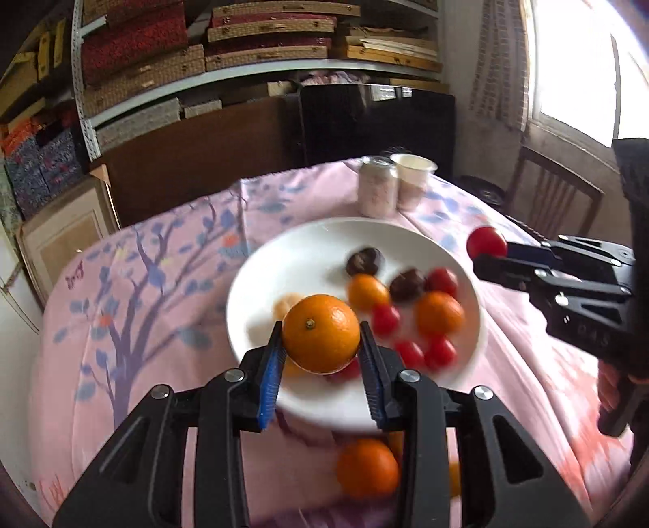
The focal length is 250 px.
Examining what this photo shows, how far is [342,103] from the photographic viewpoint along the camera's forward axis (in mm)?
910

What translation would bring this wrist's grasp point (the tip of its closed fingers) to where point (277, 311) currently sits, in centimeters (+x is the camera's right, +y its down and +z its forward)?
(-3.9, 0.5, 8.8)

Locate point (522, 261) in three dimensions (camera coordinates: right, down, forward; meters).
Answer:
(0.121, -0.004, 0.114)

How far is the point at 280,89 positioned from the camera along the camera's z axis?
0.92 meters

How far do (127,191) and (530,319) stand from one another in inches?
49.63

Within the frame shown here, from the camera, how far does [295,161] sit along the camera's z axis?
105.8 cm

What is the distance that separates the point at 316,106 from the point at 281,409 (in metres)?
1.05

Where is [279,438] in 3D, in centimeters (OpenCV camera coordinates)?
(-3.3, 13.8, 16.5)

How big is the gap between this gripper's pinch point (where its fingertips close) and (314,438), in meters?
0.11

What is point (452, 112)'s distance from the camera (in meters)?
1.11

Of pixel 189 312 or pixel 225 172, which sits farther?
pixel 225 172

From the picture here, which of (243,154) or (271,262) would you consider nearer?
(271,262)

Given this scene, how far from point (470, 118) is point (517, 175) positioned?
31.42 inches

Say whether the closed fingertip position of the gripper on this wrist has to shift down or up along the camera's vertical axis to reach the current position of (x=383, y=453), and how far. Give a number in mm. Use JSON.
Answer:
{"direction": "down", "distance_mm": 86}

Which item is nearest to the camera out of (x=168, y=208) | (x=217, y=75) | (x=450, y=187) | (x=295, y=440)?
(x=295, y=440)

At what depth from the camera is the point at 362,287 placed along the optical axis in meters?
0.24

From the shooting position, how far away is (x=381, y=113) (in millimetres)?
995

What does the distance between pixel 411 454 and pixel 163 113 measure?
1.18 m

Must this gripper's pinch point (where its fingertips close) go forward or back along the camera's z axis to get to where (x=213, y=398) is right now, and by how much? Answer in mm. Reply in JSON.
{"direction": "back", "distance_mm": 67}

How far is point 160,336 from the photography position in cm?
23.4

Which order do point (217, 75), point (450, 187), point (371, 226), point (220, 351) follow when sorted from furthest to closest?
1. point (217, 75)
2. point (450, 187)
3. point (371, 226)
4. point (220, 351)

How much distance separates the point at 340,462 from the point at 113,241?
0.53 metres

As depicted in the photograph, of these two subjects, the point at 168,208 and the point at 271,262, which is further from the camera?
the point at 168,208

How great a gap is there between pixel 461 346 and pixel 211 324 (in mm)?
257

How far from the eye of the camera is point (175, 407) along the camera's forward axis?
0.06m

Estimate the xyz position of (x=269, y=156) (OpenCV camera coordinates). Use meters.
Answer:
(-0.222, -0.481, 0.998)

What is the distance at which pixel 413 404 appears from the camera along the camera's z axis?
64 millimetres
